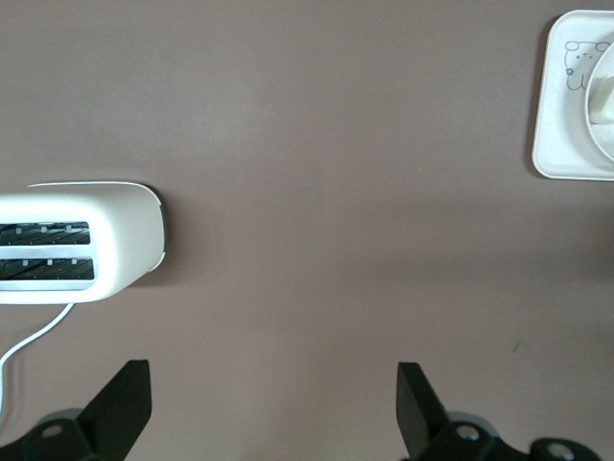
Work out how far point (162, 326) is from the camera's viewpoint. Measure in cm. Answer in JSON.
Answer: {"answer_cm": 64.9}
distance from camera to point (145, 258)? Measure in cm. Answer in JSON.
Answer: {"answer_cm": 54.5}
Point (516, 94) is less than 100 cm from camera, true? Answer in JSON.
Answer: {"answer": true}
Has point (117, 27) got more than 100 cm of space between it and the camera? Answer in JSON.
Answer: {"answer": false}
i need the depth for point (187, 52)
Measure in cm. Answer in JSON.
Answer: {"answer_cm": 57.5}
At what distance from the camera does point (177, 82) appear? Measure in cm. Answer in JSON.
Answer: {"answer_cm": 58.3}
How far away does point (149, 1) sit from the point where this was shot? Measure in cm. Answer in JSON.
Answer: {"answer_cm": 56.3}
